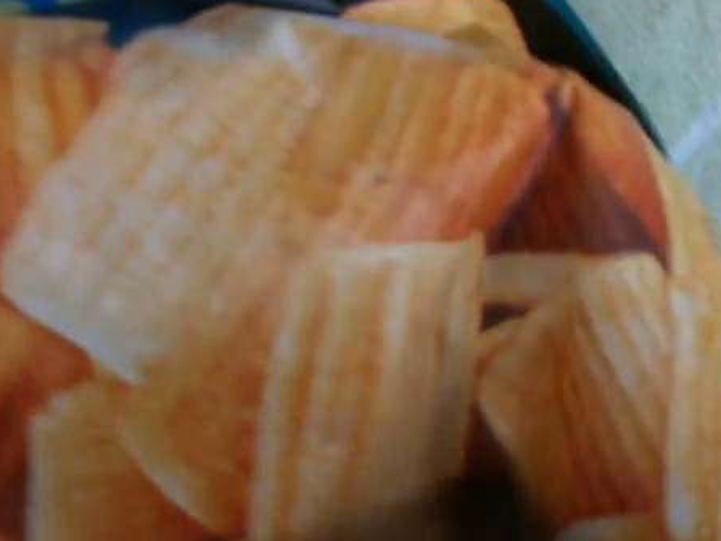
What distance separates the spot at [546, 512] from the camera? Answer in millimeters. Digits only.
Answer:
88
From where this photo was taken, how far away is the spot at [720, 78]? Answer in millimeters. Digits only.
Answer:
192
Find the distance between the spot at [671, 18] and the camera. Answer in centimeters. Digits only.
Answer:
19.0
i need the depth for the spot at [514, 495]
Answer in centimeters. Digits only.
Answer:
8.9
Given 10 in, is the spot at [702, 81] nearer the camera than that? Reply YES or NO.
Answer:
YES
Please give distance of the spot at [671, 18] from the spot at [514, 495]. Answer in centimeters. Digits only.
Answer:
12.9
